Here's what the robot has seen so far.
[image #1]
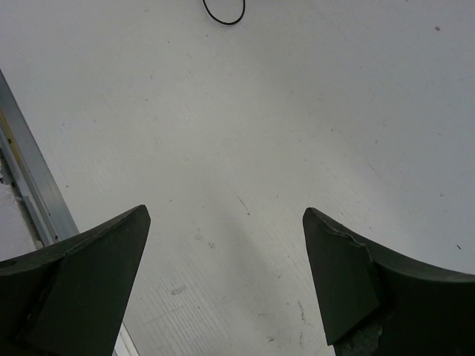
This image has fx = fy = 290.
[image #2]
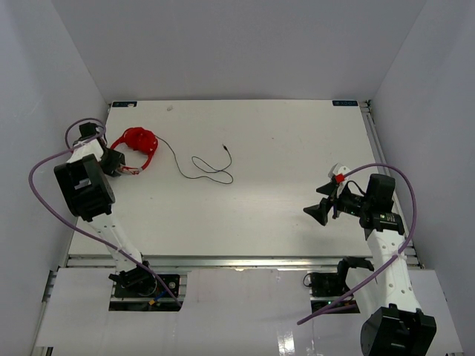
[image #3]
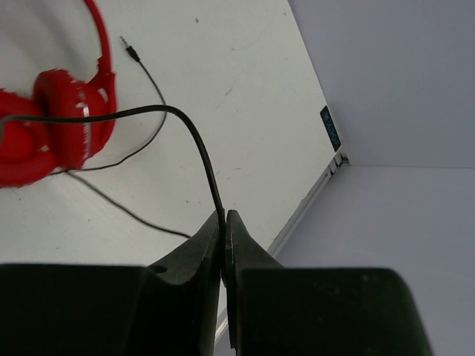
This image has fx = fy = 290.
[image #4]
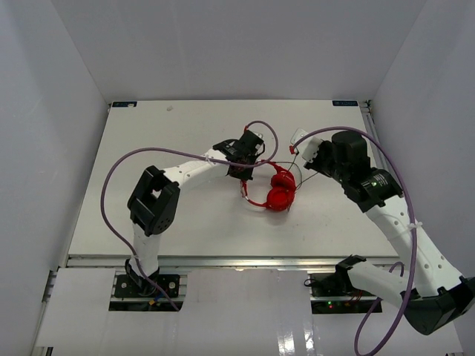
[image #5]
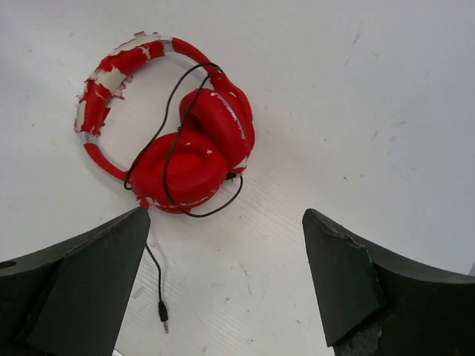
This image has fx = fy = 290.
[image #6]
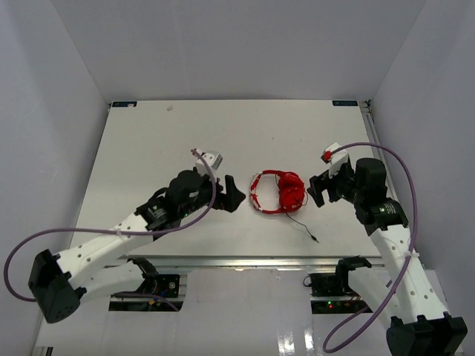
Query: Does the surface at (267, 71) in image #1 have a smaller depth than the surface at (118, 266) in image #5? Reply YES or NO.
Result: NO.
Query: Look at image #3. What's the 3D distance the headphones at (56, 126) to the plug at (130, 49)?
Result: Roughly 16.2 centimeters.
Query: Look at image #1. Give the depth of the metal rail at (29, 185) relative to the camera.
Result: Roughly 32.3 centimeters.
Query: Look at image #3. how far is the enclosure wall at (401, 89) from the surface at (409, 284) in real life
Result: Roughly 34.4 centimeters.
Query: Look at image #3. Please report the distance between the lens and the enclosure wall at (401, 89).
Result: Roughly 53.2 centimeters.
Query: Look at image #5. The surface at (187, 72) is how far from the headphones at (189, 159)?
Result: Roughly 13.1 centimeters.
